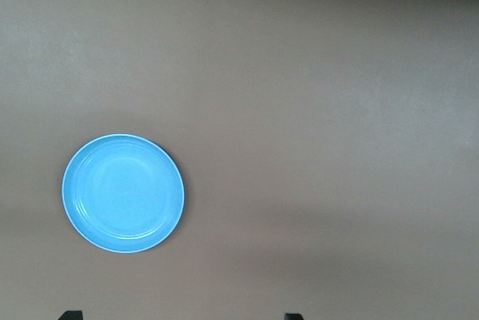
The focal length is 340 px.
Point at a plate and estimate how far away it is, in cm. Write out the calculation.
Location: (123, 193)
Edges: (62, 193), (184, 193)
Size in pixels = 184 - 62 = 122 px
Physical size ≈ 20.0 cm
Distance from the camera = focal length * physical size / size in pixels = 340 * 20.0 / 122 = 55.7 cm
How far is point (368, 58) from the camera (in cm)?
54.2
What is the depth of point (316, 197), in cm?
58.1
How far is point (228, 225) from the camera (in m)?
0.587
